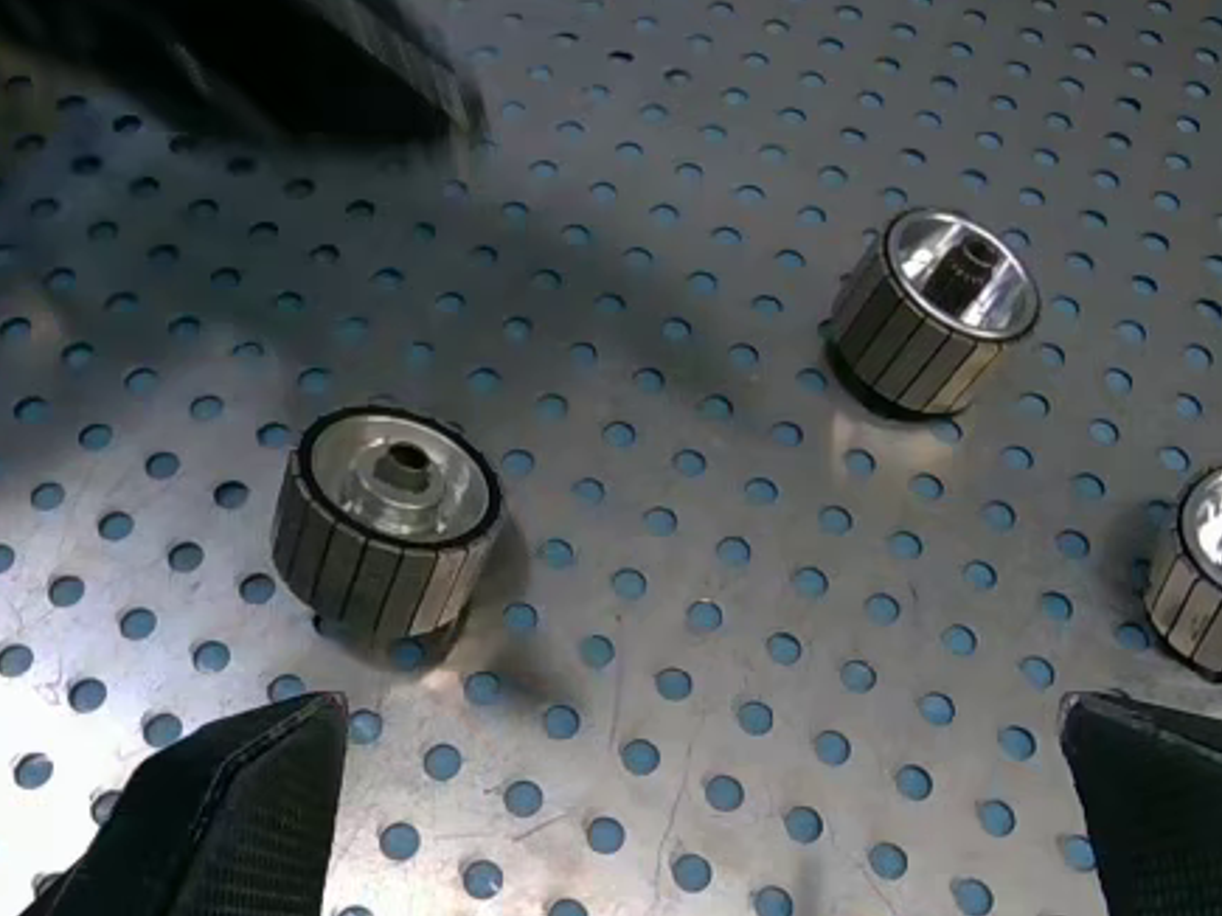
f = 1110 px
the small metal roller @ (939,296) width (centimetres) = 3.9
